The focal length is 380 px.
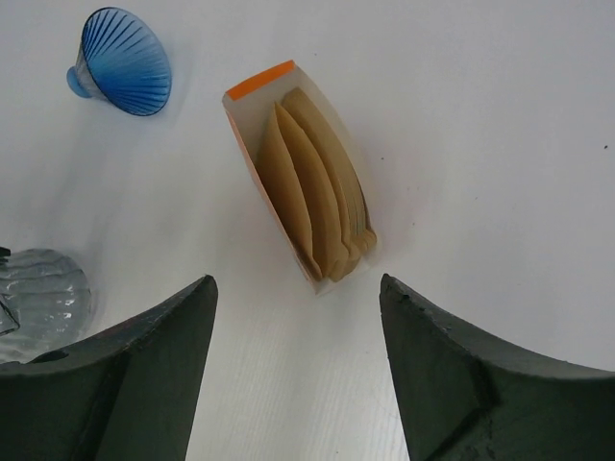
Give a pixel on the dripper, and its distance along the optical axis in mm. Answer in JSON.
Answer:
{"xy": [120, 63], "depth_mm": 383}

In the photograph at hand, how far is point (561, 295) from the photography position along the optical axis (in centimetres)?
30.9

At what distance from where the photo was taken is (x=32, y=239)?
1.210ft

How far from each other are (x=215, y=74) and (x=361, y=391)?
334mm

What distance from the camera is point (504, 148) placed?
0.339 metres

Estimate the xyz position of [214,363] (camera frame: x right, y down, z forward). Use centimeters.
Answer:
(-8.1, 11.3, 32.7)

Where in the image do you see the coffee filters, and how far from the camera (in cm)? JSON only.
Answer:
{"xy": [317, 192], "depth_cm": 26.5}

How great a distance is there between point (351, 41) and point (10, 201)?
0.383m

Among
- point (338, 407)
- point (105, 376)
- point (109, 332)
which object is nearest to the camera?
point (105, 376)

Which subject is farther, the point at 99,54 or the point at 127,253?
the point at 99,54

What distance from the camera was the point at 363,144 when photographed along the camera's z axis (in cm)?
35.3

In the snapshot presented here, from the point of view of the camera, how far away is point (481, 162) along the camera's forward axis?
13.32 inches

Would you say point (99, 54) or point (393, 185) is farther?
point (99, 54)

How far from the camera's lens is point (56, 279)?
338mm

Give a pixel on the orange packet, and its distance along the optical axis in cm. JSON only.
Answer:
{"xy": [259, 80], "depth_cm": 22.4}

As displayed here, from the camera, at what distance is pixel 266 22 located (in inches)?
15.40

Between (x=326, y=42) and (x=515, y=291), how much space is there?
0.969 feet

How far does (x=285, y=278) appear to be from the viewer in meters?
0.336

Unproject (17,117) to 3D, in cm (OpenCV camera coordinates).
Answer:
(-31.1, -12.5, 40.0)

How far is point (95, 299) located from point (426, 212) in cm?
31.5
